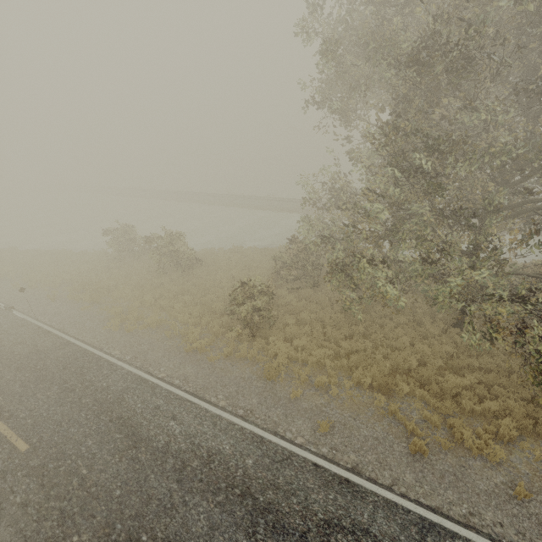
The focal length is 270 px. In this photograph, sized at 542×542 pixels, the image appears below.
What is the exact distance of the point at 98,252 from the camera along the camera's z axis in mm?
23281

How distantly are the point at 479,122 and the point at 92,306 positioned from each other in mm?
20314

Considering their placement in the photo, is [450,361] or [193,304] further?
[193,304]

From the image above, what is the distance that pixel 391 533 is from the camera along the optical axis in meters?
6.13

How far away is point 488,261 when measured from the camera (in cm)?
863

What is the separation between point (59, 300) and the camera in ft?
54.6

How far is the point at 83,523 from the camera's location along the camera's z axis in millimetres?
6438

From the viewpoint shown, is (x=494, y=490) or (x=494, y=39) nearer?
(x=494, y=39)

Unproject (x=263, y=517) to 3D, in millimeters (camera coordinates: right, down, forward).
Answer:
(-172, 5862, 6457)

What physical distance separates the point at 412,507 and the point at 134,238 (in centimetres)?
2147

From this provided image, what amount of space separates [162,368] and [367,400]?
8071 millimetres

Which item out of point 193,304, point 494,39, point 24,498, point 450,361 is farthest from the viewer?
point 193,304

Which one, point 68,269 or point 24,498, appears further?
point 68,269

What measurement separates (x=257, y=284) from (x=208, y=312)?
3536mm

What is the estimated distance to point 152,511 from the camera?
6.62m

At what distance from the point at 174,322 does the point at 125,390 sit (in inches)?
179

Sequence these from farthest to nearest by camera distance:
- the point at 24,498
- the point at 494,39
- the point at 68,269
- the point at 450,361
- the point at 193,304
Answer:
the point at 68,269, the point at 193,304, the point at 450,361, the point at 24,498, the point at 494,39

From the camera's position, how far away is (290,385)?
1021 centimetres

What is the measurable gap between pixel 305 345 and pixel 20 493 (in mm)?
9756

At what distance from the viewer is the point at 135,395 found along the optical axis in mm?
9781

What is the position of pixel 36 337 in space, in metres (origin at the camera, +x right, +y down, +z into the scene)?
(-11.31, 3.21, 13.09)

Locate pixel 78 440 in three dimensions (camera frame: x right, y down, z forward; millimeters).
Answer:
(-5893, 5194, 8289)

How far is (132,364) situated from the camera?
37.5ft
